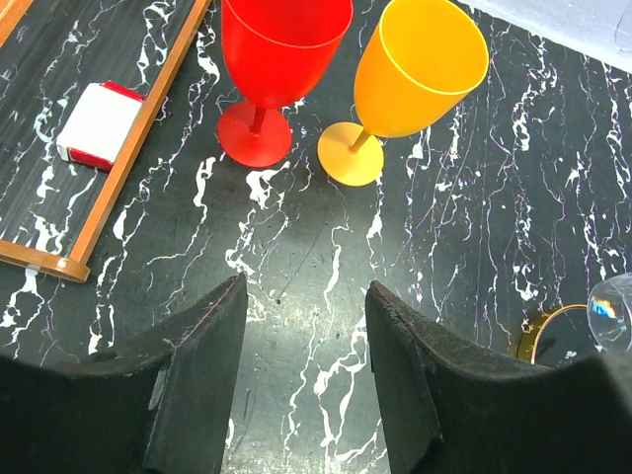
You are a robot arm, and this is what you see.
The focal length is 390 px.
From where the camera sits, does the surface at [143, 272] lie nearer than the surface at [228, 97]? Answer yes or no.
Yes.
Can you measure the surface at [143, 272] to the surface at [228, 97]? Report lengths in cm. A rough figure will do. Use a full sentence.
distance from the surface at [143, 272] to the surface at [228, 97] is roughly 19 cm
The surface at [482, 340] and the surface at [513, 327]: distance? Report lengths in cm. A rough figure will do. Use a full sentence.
From the surface at [482, 340] to the surface at [513, 327] it is 4 cm.
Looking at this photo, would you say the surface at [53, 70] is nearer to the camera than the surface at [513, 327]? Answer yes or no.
Yes.
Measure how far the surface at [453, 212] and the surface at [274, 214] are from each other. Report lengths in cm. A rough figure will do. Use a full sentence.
Taking depth into account, the surface at [453, 212] and the surface at [274, 214] are 20 cm apart.
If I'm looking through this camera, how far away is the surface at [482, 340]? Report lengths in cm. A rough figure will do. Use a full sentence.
The surface at [482, 340] is at a depth of 40 cm.
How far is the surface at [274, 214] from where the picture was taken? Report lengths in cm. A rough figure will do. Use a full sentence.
From the viewpoint of this photo, the surface at [274, 214] is 37 cm away.
